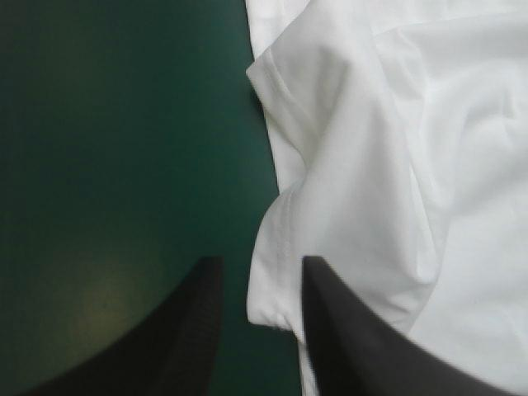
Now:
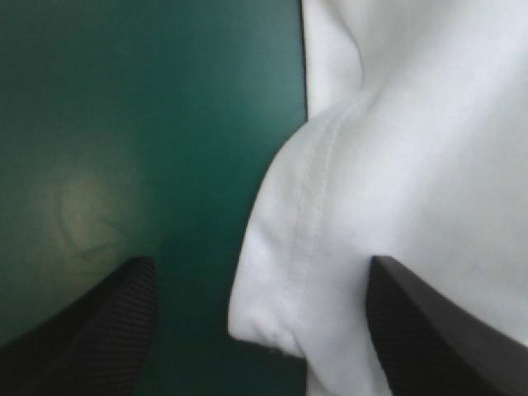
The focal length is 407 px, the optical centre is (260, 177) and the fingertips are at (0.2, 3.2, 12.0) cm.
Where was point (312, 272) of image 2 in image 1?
[289, 278]
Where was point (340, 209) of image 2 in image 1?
[297, 239]
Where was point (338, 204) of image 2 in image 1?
[296, 236]
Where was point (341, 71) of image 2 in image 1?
[293, 166]
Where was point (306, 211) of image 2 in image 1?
[281, 243]
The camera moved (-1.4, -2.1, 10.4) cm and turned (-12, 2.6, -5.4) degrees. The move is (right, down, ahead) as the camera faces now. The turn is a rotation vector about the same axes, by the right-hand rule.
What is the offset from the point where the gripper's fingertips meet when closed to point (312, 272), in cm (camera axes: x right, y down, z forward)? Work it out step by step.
In image 1: (289, 278)
Lens distortion: small
Corrected for the turn = (289, 278) rotated by (12, -2.6, 5.4) degrees = (264, 192)
Parallax in y = 192 - 272 = -80 px
Pixels from centre = 192 - 177 = 15 px
Depth = (focal length * move down - pixels from centre * move ahead) / parallax = (407 * (-2.1) - 15 * 10.4) / (-80) = (-854.7 - 156) / (-80) = -1010.7 / (-80) = 12.6 cm
Right of the camera = (x - centre x) * depth / focal length = (312 - 260) * 12.6 / 407 = 1.6 cm
Down from the camera = (y - centre y) * depth / focal length = (272 - 177) * 12.6 / 407 = 2.9 cm
From the fingertips = (right, down, depth) - fingertips = (1.6, 2.9, 12.6) - (0.2, 3.2, 12.0) = (1.4, -0.3, 0.6) cm
Between the fingers? maybe
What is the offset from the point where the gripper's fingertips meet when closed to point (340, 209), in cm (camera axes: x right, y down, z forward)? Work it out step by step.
In image 1: (297, 239)
Lens distortion: small
Corrected for the turn = (297, 239) rotated by (12, -2.6, 5.4) degrees = (276, 156)
Parallax in x = 276 - 340 = -64 px
Pixels from centre = 276 - 260 = 16 px
Depth = (focal length * move right - pixels from centre * move ahead) / parallax = (407 * (-1.4) - 16 * 10.4) / (-64) = (-569.8 - 166.4) / (-64) = -736.2 / (-64) = 11.5 cm
Right of the camera = (x - centre x) * depth / focal length = (340 - 260) * 11.5 / 407 = 2.3 cm
Down from the camera = (y - centre y) * depth / focal length = (209 - 177) * 11.5 / 407 = 0.9 cm
From the fingertips = (right, down, depth) - fingertips = (2.3, 0.9, 11.5) - (0.2, 3.2, 12.0) = (2.1, -2.3, -0.5) cm
Between the fingers? no
